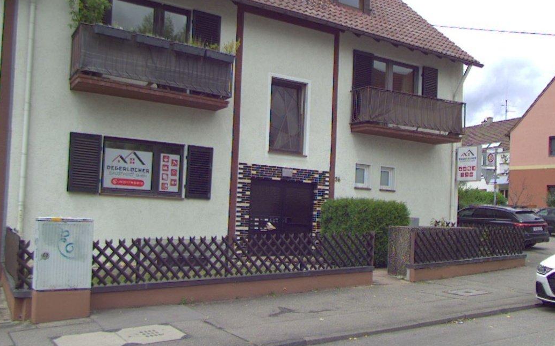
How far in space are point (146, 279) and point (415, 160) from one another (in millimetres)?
9884

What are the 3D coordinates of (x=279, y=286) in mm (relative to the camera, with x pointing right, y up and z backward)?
(37, -2023, -9689)

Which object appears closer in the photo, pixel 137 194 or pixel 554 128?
pixel 137 194

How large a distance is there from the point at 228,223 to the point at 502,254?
707 cm

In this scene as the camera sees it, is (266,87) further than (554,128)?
No

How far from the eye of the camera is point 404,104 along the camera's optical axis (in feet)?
51.3

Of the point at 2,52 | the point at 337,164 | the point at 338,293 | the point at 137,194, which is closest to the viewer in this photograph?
the point at 338,293

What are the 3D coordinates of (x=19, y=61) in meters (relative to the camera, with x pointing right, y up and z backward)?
(-5.42, 2.24, -11.04)

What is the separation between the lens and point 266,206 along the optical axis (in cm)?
1415

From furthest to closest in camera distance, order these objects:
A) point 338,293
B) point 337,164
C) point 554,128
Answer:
point 554,128, point 337,164, point 338,293

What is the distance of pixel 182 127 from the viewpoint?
12.8 m

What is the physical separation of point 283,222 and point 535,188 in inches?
1236

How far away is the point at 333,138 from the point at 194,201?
460 cm

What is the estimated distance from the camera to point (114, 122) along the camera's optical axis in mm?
12024

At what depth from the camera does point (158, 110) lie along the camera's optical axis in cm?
1260

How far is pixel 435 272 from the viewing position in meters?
12.0

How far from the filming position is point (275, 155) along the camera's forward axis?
46.5 feet

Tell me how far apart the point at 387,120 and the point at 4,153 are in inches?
417

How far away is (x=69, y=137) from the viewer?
37.4 ft

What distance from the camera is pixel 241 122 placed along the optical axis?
13.7 m

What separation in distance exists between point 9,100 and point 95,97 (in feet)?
5.79

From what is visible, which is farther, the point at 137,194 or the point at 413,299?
the point at 137,194

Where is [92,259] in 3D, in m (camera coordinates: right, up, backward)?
(-2.80, -1.25, -7.88)
